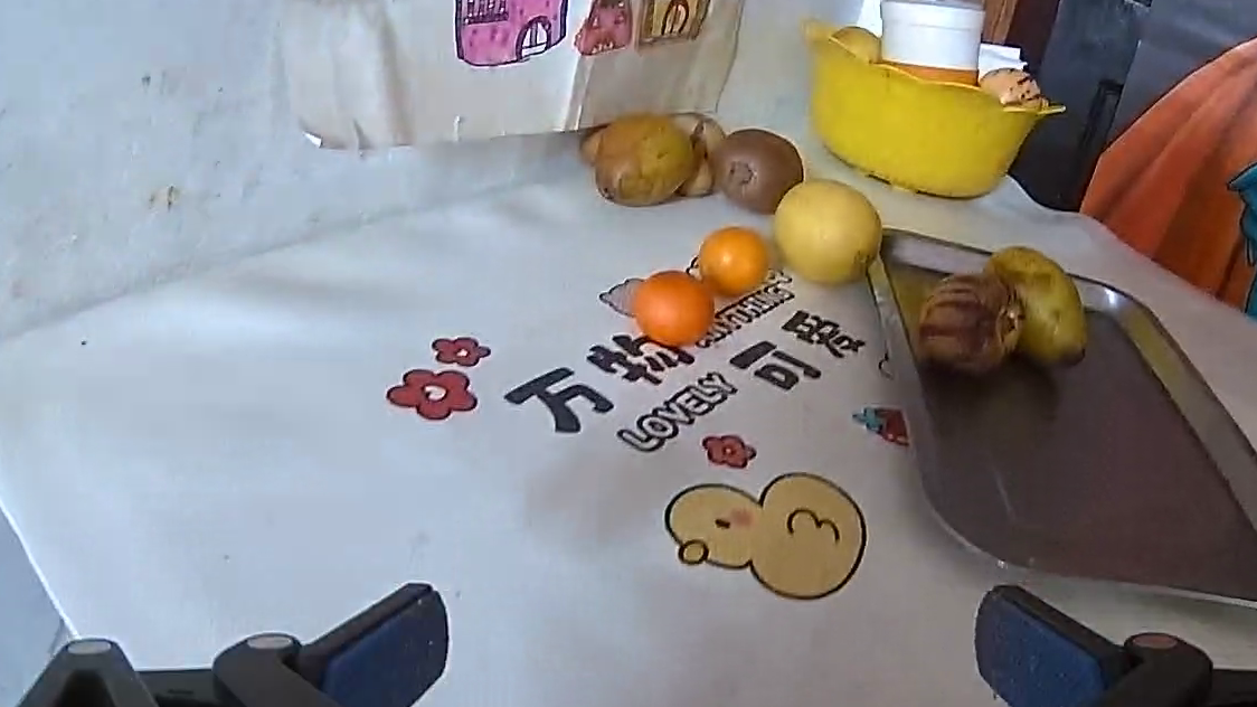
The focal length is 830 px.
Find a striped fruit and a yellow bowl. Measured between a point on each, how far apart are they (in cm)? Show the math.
Striped fruit: at (973, 319), depth: about 35.7 cm
Yellow bowl: at (911, 132), depth: about 57.2 cm
Gap across the image: about 15.9 cm
Depth gap = 57.2 - 35.7 = 21.5 cm
Distance = sqrt(gap across the image^2 + depth gap^2) = sqrt(15.9^2 + 21.5^2) = 26.7 cm
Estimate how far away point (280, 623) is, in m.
0.184
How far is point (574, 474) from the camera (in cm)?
26.2
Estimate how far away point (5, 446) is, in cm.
19.4
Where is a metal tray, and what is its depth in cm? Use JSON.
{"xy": [1109, 465], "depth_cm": 34.2}
